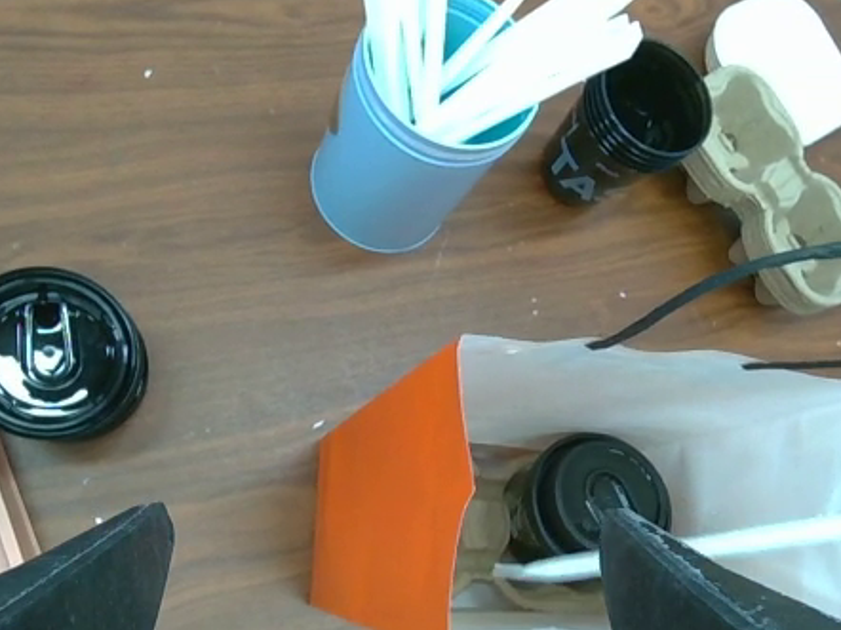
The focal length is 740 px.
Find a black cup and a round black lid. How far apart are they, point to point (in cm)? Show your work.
Black cup: at (642, 117), depth ~ 56.6 cm
Round black lid: at (50, 364), depth ~ 39.3 cm
Offset across the image ~ 41.7 cm
Depth offset = 56.6 - 39.3 = 17.3 cm
Total distance = sqrt(offset across the image**2 + depth offset**2) = sqrt(41.7**2 + 17.3**2) = 45.1 cm
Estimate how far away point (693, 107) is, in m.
0.530
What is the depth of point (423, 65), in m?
0.442
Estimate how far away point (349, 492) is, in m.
0.411
